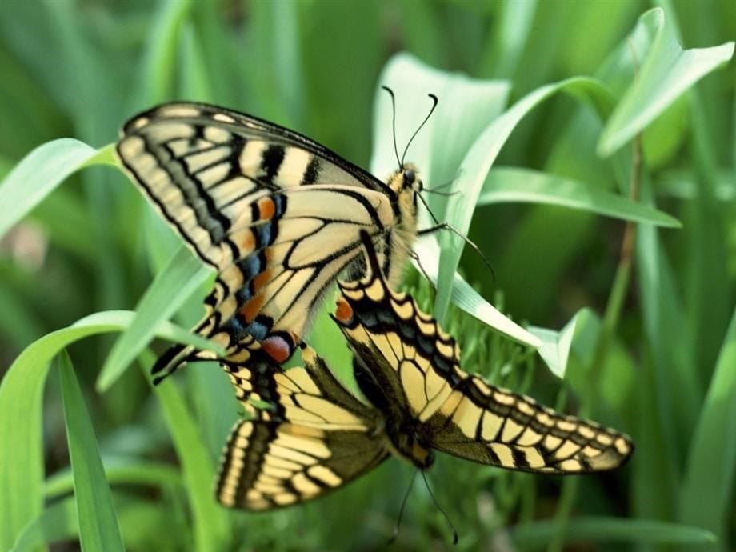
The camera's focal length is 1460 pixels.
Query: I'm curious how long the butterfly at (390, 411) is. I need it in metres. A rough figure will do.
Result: Approximately 0.07 metres
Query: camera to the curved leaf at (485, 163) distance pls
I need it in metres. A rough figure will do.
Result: Approximately 0.25 metres
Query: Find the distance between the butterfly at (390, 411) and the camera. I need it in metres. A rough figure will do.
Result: Approximately 0.26 metres
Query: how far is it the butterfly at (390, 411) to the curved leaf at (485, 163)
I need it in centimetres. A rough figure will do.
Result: Approximately 5 centimetres
